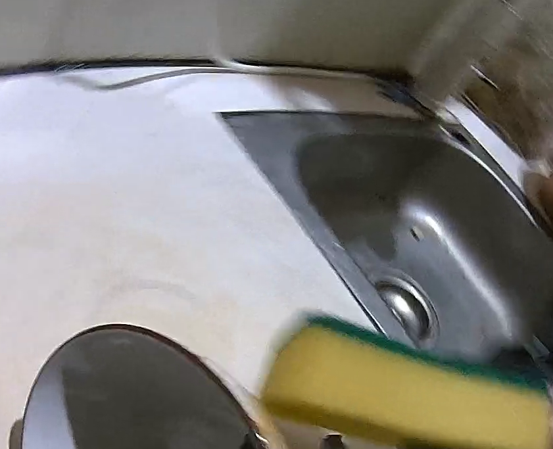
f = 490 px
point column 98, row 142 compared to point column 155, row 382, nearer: point column 155, row 382
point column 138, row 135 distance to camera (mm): 343
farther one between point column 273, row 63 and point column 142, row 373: point column 273, row 63
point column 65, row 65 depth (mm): 368
